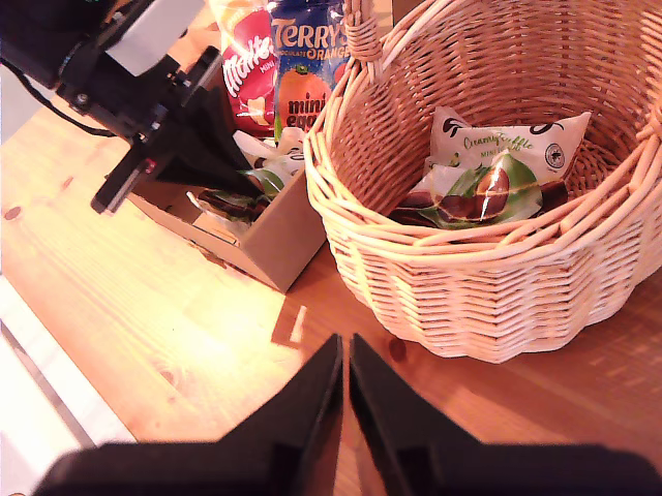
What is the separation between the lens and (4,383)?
0.41 metres

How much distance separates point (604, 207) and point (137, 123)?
25.8 centimetres

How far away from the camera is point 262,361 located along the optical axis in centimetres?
33.2

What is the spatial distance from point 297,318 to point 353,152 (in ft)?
0.43

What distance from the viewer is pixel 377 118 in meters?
0.29

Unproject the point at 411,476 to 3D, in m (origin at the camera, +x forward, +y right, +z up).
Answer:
(0.064, 0.010, -0.031)

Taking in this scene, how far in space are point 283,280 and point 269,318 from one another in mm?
31

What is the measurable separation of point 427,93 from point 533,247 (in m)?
0.18

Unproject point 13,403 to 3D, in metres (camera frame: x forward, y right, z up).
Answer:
(0.395, -0.274, -0.129)

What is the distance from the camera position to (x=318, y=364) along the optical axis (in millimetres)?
109

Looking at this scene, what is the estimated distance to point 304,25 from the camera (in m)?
0.38

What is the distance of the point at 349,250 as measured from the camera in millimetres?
223

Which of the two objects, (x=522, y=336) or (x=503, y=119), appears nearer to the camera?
(x=522, y=336)

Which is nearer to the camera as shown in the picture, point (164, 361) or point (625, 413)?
point (625, 413)

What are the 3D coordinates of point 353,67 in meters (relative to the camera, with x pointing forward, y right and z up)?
(0.277, 0.009, 0.108)

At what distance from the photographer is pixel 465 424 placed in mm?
259

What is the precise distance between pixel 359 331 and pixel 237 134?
21.5 cm

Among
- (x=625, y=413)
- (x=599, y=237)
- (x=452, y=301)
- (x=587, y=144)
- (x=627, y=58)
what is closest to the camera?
(x=599, y=237)

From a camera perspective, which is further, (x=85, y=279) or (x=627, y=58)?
(x=85, y=279)

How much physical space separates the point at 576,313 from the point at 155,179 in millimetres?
287

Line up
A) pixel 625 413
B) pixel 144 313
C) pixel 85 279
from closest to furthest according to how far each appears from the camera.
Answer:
1. pixel 625 413
2. pixel 144 313
3. pixel 85 279

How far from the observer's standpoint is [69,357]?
1.338ft

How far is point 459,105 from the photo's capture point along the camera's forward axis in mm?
328
